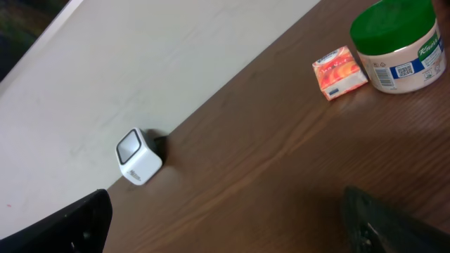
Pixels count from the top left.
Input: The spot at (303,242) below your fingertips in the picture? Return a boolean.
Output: True.
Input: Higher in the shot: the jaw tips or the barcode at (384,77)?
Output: The barcode at (384,77) is higher in the shot.
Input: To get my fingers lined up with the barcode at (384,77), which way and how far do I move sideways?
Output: It's 17.2 cm to the right.
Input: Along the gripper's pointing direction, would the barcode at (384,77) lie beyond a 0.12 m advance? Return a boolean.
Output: True
